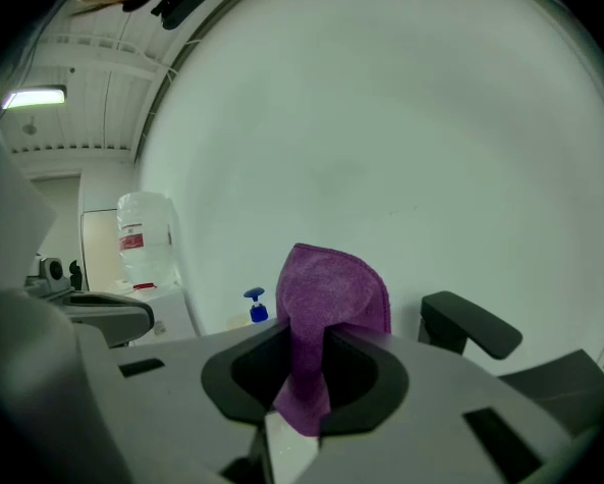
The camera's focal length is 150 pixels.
Can you estimate how far the spot at pixel (353,291) is from the purple cloth near (328,288)? [inches] 0.7
Depth estimate for the spot at pixel (366,354), please. [inches] 2.1
Determine the additional camera distance of the spot at pixel (264,230) over the spot at pixel (353,291). [inches] 7.9
